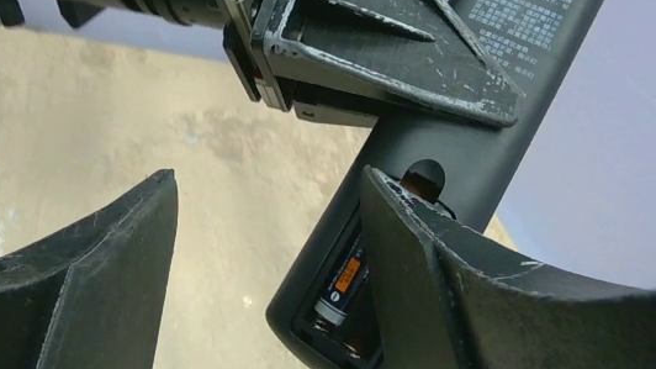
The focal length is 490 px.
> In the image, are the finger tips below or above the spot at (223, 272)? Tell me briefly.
The finger tips appear above the spot at (223, 272) in the image.
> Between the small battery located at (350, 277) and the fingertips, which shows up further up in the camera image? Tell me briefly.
In the camera image, the fingertips appear further up.
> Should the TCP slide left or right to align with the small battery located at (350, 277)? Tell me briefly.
Horizontally, the small battery located at (350, 277) is offset from the gripper to the right.
